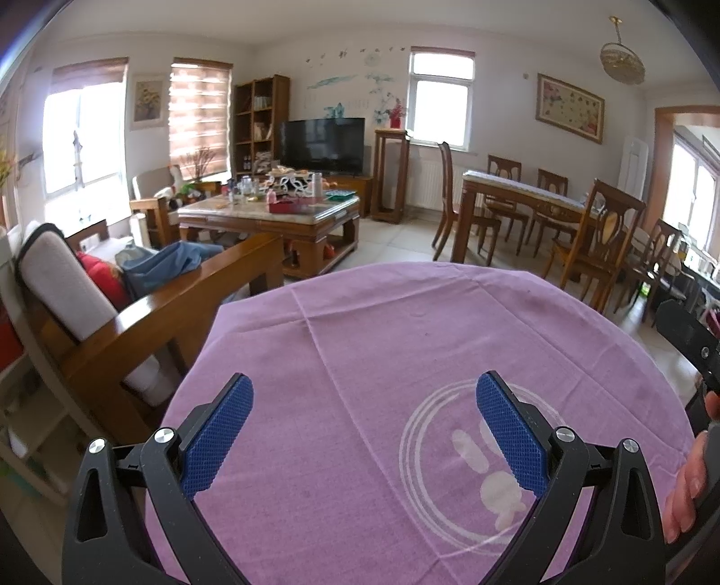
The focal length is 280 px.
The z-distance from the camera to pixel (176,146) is 8.7 feet.
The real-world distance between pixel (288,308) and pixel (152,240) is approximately 9.8 feet.
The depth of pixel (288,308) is 0.9 feet.
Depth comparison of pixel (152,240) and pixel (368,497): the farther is pixel (152,240).
